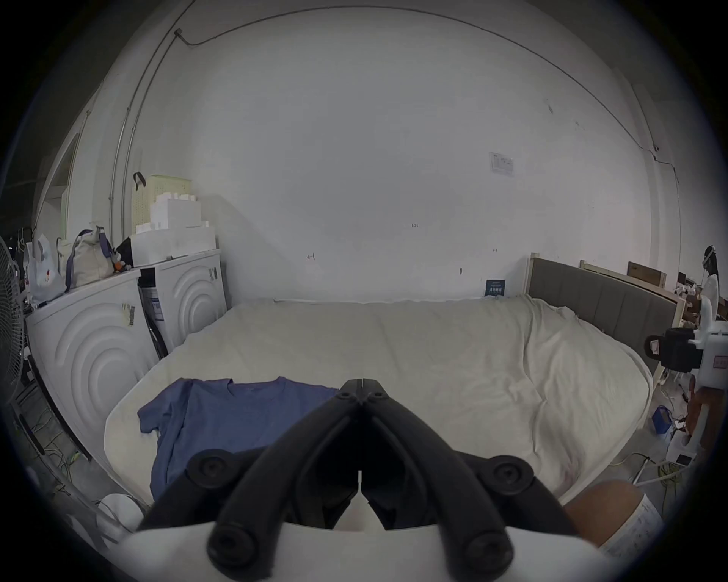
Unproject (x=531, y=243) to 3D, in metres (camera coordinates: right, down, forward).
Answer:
(1.285, -0.367, 1.302)

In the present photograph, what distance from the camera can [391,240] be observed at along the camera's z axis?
128.4 centimetres

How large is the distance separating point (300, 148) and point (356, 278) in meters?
0.911

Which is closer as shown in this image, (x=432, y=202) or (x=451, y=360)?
(x=451, y=360)

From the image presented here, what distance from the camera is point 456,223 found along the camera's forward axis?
4.147ft

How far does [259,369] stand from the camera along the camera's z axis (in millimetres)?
588

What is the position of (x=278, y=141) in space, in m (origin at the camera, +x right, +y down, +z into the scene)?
(-0.553, -0.966, 1.087)

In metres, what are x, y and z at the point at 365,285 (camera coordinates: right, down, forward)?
(0.005, -0.038, 1.354)

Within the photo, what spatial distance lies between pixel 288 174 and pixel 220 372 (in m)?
1.156

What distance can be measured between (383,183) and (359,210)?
22.8cm

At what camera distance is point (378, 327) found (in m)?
0.907

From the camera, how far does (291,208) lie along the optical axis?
1.214 meters

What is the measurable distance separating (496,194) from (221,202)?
1.890 metres

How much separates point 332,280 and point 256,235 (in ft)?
1.929

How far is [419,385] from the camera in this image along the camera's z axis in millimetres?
541

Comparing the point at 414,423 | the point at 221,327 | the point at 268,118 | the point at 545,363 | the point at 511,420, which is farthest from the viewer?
the point at 268,118

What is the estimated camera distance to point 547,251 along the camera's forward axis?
51.85 inches

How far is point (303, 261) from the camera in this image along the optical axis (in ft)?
4.283

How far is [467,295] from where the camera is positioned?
1394mm

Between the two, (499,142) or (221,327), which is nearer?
(221,327)

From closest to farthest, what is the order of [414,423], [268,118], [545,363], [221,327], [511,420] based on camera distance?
[414,423], [511,420], [545,363], [221,327], [268,118]

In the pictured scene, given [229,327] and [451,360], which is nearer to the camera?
[451,360]

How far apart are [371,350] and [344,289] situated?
684 millimetres
